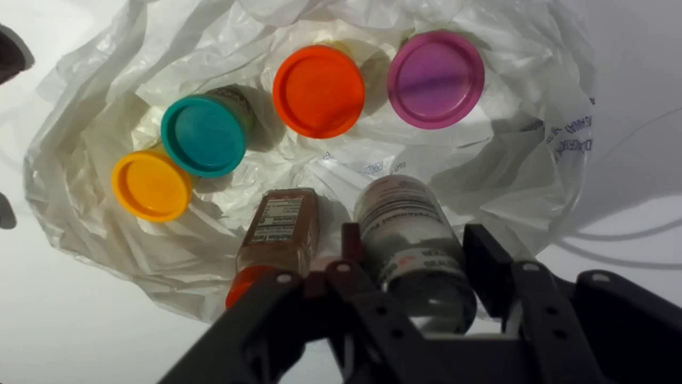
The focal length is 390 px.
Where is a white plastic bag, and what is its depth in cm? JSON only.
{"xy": [498, 164], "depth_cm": 27.7}
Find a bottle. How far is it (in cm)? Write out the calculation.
Pixel: (283, 233)
Opposite edges: (244, 239), (309, 263)
Apparent size = √((309 − 244)² + (263 − 239)²) = 69 px
Actual size ≈ 4.6 cm
Depth = focal length × actual size ÷ apparent size = 390 × 4.6 ÷ 69 = 26.0 cm
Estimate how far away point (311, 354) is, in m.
0.419
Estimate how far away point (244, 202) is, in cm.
31.2
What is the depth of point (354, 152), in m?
0.279
